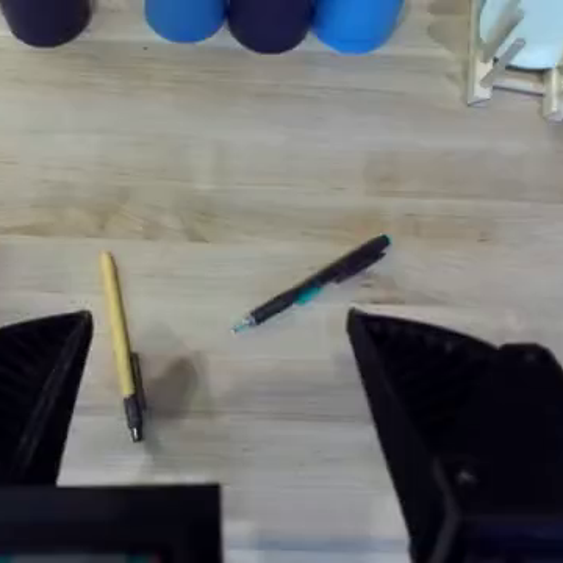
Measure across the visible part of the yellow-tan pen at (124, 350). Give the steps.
Physical span ≈ 14.3 cm
Endpoints: (107, 253), (140, 439)
Apparent span = √((140 - 107)² + (439 - 253)²) = 189 px
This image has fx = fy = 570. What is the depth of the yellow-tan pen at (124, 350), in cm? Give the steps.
Depth = focal length · physical span / apparent span = 570 · 14.3 / 189 = 43.1 cm
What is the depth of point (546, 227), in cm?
47.1
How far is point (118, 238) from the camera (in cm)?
45.8
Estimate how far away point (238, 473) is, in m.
0.416
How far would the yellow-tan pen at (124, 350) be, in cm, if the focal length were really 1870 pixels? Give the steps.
Depth = focal length · physical span / apparent span = 1870 · 14.3 / 189 = 141.5 cm
